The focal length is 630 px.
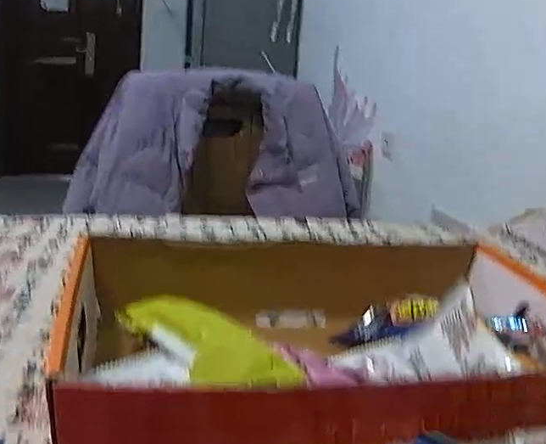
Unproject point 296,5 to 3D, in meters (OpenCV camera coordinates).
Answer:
(0.137, -1.127, 3.178)

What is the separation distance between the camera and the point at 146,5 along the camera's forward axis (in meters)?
4.627

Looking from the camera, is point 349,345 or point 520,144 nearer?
point 349,345

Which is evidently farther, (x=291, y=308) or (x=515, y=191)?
(x=515, y=191)

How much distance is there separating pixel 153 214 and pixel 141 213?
0.027m

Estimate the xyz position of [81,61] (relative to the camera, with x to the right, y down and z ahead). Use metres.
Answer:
(-1.430, -1.246, 4.591)

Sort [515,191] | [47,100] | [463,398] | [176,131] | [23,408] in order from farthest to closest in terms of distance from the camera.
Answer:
[47,100] > [515,191] > [176,131] > [23,408] > [463,398]

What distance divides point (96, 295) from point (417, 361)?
0.244 metres

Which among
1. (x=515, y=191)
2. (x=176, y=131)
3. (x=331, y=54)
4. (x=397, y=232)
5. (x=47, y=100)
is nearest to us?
(x=397, y=232)

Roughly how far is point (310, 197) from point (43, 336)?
972 millimetres

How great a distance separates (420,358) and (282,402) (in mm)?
119

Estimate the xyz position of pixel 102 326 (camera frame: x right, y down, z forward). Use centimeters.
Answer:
(-12.8, 7.7, 45.9)

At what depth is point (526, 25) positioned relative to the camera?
1.366 metres

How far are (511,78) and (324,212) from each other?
0.582 metres

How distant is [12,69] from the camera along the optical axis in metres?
4.454

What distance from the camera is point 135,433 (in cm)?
25.3

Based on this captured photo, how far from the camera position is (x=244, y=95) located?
4.376ft

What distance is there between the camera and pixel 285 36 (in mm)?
3216

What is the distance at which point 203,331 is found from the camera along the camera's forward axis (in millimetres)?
314

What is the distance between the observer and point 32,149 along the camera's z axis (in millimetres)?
4623

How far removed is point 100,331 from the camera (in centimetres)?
45.0

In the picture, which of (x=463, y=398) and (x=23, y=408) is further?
(x=23, y=408)

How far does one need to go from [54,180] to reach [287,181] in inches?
143.82
